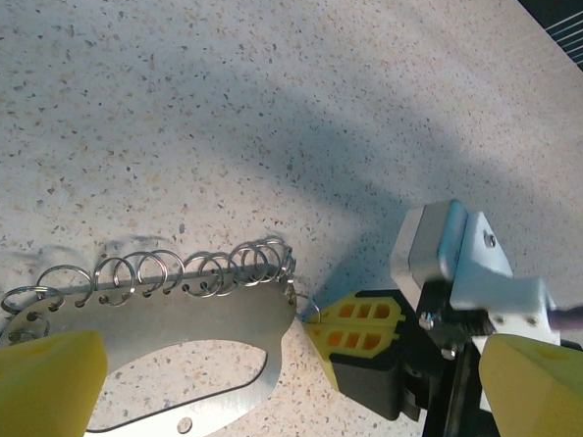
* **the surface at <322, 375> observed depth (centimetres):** 25.1
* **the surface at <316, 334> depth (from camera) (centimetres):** 22.9
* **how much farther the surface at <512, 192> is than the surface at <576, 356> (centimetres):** 35.8
